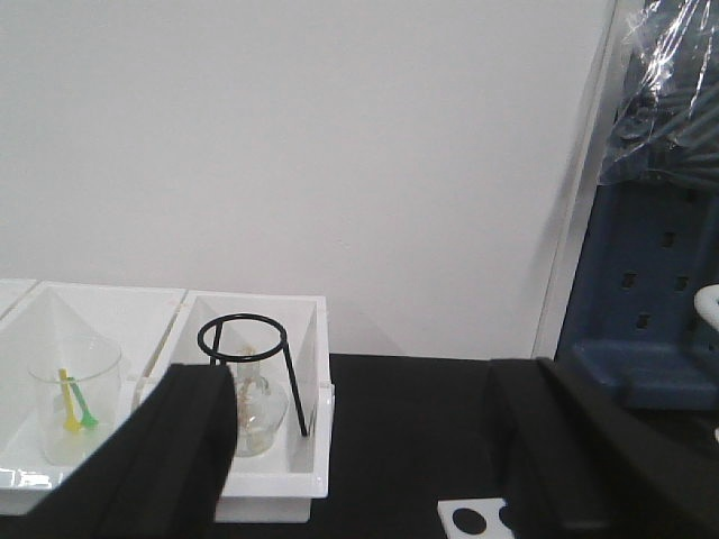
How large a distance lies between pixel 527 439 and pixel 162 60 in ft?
2.017

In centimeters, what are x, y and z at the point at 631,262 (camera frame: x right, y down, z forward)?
(33.5, 1.3, 69.7)

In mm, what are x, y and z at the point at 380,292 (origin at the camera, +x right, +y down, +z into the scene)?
(25, 53, 722)

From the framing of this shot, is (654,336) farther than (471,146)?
Yes

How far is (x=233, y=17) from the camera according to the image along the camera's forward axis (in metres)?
0.591

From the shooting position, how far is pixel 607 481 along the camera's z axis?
0.080 metres

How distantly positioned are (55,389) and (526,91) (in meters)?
0.564

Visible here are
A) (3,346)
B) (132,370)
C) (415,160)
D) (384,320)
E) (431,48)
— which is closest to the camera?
(132,370)

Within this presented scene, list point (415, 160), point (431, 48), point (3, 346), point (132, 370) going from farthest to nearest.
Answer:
point (415, 160) > point (431, 48) > point (3, 346) > point (132, 370)

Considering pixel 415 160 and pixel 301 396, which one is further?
pixel 415 160

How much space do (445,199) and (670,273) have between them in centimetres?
29.9

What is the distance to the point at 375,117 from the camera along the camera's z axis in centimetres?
63.9

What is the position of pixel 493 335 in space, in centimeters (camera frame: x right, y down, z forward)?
(18.0, 11.3, 75.8)

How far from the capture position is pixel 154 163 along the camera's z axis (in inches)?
25.32

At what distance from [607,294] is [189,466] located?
0.715 meters

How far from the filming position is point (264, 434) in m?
0.546

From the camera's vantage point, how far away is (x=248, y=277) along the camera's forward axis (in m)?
0.703

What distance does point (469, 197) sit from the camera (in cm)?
68.2

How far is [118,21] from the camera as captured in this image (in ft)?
1.924

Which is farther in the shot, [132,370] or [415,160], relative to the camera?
[415,160]

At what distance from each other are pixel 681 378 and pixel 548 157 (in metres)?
0.312

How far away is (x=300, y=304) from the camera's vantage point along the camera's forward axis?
0.646 metres

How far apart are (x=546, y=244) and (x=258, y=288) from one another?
37.0 centimetres
